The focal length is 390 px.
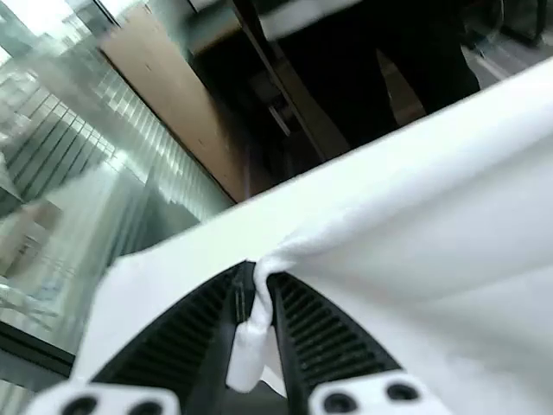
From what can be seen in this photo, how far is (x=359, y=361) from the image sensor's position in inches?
3.30

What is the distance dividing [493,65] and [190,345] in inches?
62.13

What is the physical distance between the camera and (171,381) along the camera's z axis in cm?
7.8

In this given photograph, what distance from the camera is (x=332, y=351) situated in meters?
0.088

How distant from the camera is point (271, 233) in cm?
50.8

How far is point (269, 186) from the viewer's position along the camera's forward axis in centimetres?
158.4

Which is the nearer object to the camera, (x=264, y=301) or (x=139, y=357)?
(x=139, y=357)

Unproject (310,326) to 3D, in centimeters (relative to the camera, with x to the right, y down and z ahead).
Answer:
(1.0, 3.0, 9.6)

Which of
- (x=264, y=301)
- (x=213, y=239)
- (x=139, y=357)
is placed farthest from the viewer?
(x=213, y=239)

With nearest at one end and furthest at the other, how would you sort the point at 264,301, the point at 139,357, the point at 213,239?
the point at 139,357, the point at 264,301, the point at 213,239

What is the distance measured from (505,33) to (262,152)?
3.317 ft

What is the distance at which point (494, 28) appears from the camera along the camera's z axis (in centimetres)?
147.3

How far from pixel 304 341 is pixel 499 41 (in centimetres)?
167.3

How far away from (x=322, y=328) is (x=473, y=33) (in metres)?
1.747

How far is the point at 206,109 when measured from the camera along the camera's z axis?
4.829 feet

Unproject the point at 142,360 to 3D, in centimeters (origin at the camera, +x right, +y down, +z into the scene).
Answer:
(-2.6, 3.3, 8.2)

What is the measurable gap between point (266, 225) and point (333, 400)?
446mm

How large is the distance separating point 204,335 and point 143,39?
1.337 metres

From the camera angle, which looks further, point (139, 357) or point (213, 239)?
point (213, 239)

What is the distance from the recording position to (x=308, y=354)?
88 mm

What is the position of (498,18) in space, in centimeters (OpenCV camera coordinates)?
(87.6, -69.7, 148.9)

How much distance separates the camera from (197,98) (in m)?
1.432
